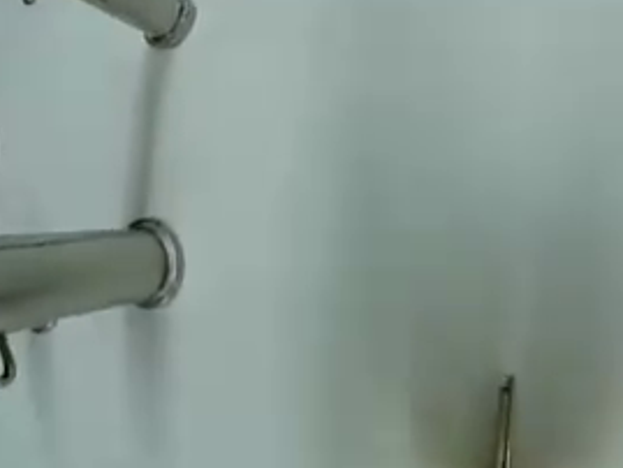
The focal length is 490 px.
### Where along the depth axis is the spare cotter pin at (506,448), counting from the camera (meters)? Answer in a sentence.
Relative to the camera, the spare cotter pin at (506,448) sits at a depth of 0.104 meters.

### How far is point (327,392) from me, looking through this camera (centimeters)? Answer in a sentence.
From where the picture was taken, point (327,392) is about 12.2 centimeters away.

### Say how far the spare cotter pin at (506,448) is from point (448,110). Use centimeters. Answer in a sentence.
The spare cotter pin at (506,448) and point (448,110) are 8.3 centimeters apart.

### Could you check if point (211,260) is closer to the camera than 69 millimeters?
no

